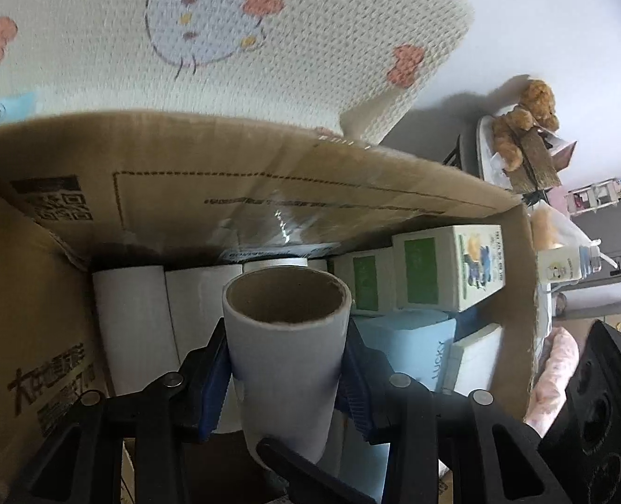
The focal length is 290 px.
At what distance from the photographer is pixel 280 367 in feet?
0.278

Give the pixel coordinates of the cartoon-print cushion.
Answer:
(202,35)

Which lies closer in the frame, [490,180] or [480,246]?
[480,246]

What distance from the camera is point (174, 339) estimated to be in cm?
13.5

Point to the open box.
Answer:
(249, 184)

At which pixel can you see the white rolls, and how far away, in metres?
[132,315], 0.120 metres

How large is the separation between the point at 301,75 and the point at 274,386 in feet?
0.918

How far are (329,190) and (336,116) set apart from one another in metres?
0.281

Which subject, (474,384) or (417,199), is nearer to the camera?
(417,199)

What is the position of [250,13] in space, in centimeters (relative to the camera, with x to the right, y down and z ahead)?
(-4.4, -19.3, 16.9)

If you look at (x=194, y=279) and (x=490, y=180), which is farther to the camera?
(x=490, y=180)

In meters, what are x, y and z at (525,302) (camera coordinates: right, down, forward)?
(0.169, 0.039, 0.176)

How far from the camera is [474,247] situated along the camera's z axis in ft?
0.519

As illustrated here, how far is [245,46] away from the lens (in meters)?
0.204

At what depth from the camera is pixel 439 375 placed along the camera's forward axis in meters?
0.164

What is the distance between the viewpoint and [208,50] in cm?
19.8

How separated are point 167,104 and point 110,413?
280mm

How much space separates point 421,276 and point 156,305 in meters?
0.154

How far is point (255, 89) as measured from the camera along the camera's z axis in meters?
0.262

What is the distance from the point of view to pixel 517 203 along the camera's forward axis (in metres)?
0.173
